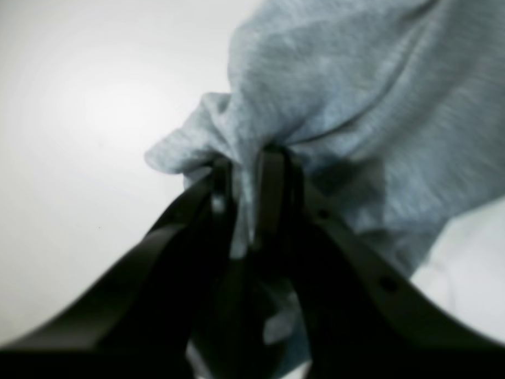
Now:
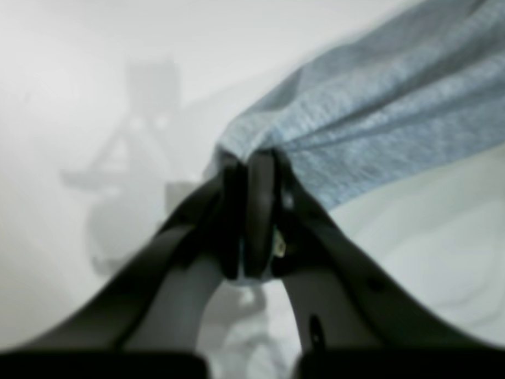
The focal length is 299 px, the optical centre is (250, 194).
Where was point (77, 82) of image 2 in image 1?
[128, 123]
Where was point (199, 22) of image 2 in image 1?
[202, 41]
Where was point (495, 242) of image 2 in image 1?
out of view
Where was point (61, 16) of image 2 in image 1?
[107, 75]
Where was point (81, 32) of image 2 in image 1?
[121, 83]
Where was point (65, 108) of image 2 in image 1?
[124, 146]
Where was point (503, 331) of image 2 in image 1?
out of view
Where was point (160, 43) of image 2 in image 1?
[176, 71]
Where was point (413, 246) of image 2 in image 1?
[484, 214]
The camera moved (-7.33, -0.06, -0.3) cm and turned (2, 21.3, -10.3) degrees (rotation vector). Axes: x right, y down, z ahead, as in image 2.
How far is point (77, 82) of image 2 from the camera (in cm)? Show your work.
Same point in image 1: (128, 123)
Lens distortion: small
Without the rotation = (128, 123) rotated by (-2, -21.3, 10.3) degrees = (-11, 80)
Shift in x = -11 − 77 = -88 px
Pixels from centre = -11 − 250 = -261 px
Depth = (focal length × move right − pixels from centre × move ahead) / shift = (299 × (-7.33) − (-261) × (-0.3)) / (-88) = (-2191.67 − 78.3) / (-88) = -2269.97 / (-88) = 25.8 cm
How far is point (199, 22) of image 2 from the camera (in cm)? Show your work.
Same point in image 1: (202, 41)
Lens distortion: small
Without the rotation = (202, 41) rotated by (-2, -21.3, 10.3) degrees = (110, 19)
Shift in x = 110 − 199 = -89 px
Pixels from centre = 110 − 250 = -140 px
Depth = (focal length × move right − pixels from centre × move ahead) / shift = (299 × (-7.33) − (-140) × (-0.3)) / (-89) = (-2191.67 − 42) / (-89) = -2233.67 / (-89) = 25.1 cm
